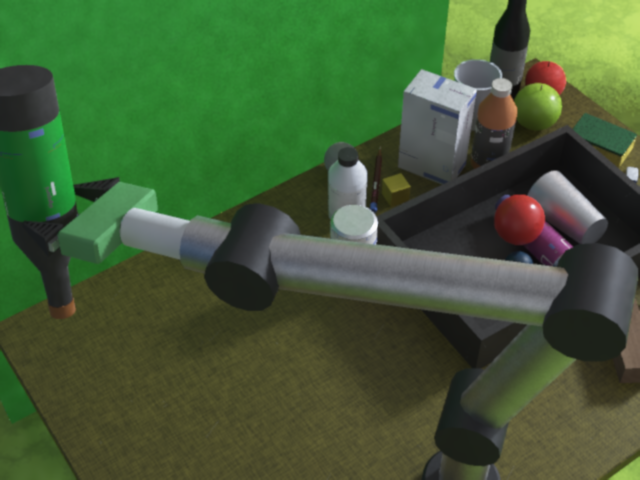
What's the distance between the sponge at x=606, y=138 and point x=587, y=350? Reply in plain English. The distance of the sponge at x=606, y=138 from point x=587, y=350 is about 0.82 meters.
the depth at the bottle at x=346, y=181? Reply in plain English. Measured from the camera, the bottle at x=346, y=181 is 1.50 meters away.
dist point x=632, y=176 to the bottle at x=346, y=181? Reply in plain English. In the real scene, point x=632, y=176 and the bottle at x=346, y=181 are separated by 0.49 meters, point to point.
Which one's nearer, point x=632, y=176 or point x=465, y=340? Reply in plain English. Comparing how far point x=632, y=176 and point x=465, y=340 are from the camera, the nearer is point x=465, y=340.
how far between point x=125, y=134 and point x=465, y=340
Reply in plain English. The straight-line distance between point x=125, y=134 and point x=465, y=340 is 0.71 meters.
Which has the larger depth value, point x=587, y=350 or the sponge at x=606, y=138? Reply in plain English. When point x=587, y=350 and the sponge at x=606, y=138 are compared by camera distance, the farther is the sponge at x=606, y=138.
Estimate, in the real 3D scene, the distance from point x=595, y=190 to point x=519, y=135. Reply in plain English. As the crow flies, point x=595, y=190 to point x=519, y=135 is 0.18 meters.
